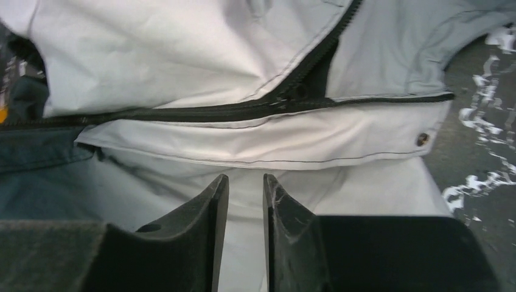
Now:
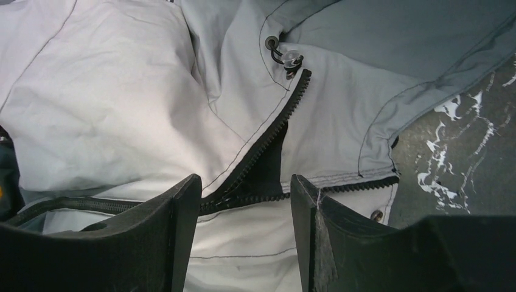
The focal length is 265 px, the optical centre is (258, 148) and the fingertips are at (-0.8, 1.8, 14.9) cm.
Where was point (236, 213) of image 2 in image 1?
[286, 120]
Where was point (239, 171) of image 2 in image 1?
[294, 75]
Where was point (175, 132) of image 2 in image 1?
[230, 31]
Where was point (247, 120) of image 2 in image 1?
[300, 32]
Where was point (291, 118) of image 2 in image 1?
[343, 35]
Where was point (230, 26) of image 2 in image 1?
out of view
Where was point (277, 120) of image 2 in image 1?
[330, 34]
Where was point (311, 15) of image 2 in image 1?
out of view
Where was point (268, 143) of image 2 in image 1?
[320, 57]
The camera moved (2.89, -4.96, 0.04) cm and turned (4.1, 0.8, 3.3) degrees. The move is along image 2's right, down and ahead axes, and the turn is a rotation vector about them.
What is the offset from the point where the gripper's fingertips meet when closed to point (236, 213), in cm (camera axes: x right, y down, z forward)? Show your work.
Same point in image 1: (286, 120)
Lens distortion: small
Corrected for the turn = (286, 120) rotated by (-4.1, -0.8, -3.3) degrees = (281, 138)
Disparity in y = 138 − 213 = -75 px
Pixels from centre = 138 − 148 = -10 px
Depth = (focal length × move down − pixels from centre × move ahead) ÷ disparity = (265 × (-4.96) − (-10) × 0.04) ÷ (-75) = (-1314.4 − (-0.4)) ÷ (-75) = -1314 ÷ (-75) = 17.5 cm
Right of the camera = (x − centre x) × depth ÷ focal length = (236 − 258) × 17.5 ÷ 265 = -1.5 cm
Down from the camera = (y − centre y) × depth ÷ focal length = (213 − 148) × 17.5 ÷ 265 = 4.3 cm
Offset = (right, down, depth) − fingertips = (-1.5, 4.3, 17.5) − (-0.8, 1.8, 14.9) = (-0.7, 2.5, 2.6) cm
Between the fingers? no
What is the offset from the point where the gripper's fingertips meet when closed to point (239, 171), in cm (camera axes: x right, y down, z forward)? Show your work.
Same point in image 1: (294, 75)
Lens distortion: small
Corrected for the turn = (294, 75) rotated by (-4.1, -0.8, -3.3) degrees = (286, 93)
Disparity in y = 93 − 171 = -78 px
Pixels from centre = 93 − 148 = -55 px
Depth = (focal length × move down − pixels from centre × move ahead) ÷ disparity = (265 × (-4.96) − (-55) × 0.04) ÷ (-78) = (-1314.4 − (-2.2)) ÷ (-78) = -1312.2 ÷ (-78) = 16.8 cm
Right of the camera = (x − centre x) × depth ÷ focal length = (239 − 258) × 16.8 ÷ 265 = -1.2 cm
Down from the camera = (y − centre y) × depth ÷ focal length = (171 − 148) × 16.8 ÷ 265 = 1.5 cm
Offset = (right, down, depth) − fingertips = (-1.2, 1.5, 16.8) − (-0.8, 1.8, 14.9) = (-0.4, -0.3, 1.9) cm
Between the fingers? maybe
